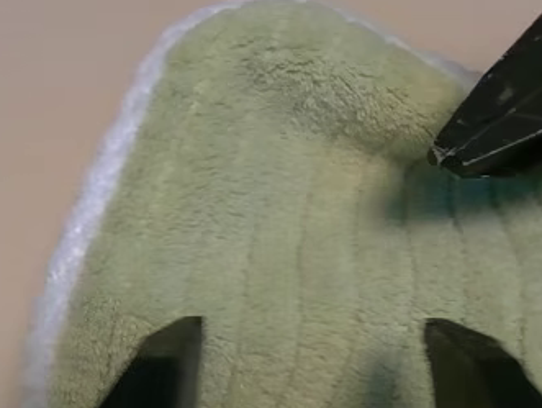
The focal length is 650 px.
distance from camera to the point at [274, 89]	17 centimeters
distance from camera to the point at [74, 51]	28 centimeters
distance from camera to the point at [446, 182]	18 centimeters
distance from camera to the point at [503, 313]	17 centimeters
